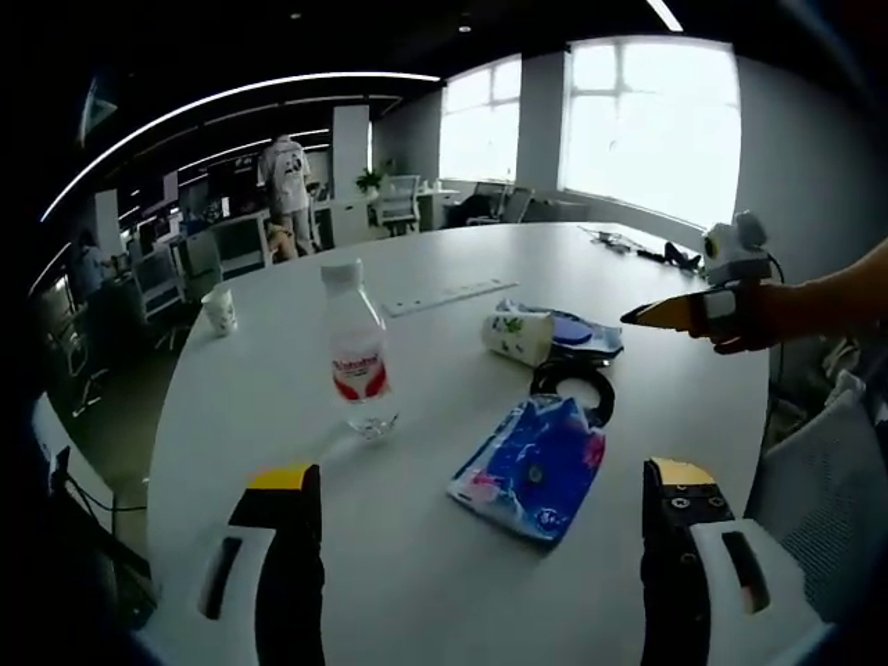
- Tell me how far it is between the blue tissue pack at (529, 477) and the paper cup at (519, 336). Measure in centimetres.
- 18.3 cm
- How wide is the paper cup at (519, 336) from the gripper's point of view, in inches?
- 2.4 in
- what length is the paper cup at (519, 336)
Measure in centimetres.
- 9.4 cm
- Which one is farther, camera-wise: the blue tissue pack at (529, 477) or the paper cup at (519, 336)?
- the paper cup
